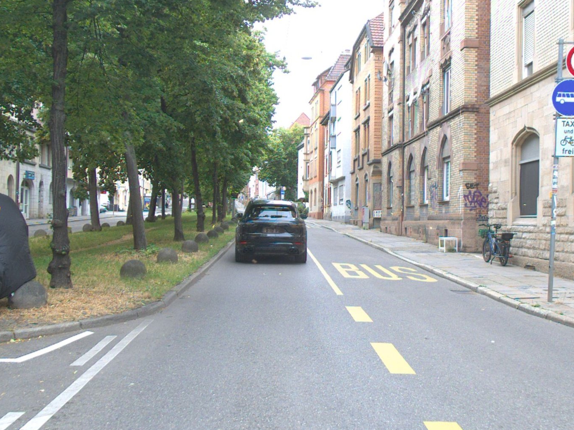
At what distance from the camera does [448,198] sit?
27105mm

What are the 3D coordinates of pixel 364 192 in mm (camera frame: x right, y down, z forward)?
(5469, -1544, 48047)

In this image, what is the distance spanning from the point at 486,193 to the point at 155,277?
1491 centimetres

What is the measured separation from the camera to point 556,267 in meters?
16.0

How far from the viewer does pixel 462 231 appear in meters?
24.1

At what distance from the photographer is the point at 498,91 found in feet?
67.0

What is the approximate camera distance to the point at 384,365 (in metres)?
6.59

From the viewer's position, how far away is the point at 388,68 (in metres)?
39.2

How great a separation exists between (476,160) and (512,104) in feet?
16.4

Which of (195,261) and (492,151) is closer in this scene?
(195,261)

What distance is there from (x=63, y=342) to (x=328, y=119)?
208ft

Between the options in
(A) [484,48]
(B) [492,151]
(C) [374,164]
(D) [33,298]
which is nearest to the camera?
(D) [33,298]

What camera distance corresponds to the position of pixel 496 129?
20605 millimetres

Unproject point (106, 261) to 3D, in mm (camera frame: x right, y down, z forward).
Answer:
(-4044, 996, 15458)

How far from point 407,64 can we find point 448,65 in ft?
28.5

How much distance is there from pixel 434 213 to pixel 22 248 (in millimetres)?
21863

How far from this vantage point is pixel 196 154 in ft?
108

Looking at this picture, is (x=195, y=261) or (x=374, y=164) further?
(x=374, y=164)

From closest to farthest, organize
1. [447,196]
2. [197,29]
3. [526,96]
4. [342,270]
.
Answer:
[197,29] → [342,270] → [526,96] → [447,196]

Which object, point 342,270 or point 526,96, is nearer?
point 342,270

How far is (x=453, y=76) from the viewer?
25.7 meters

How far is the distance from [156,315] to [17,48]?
250 inches

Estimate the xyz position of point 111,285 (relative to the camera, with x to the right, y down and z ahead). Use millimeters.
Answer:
(-2914, 1120, 11515)
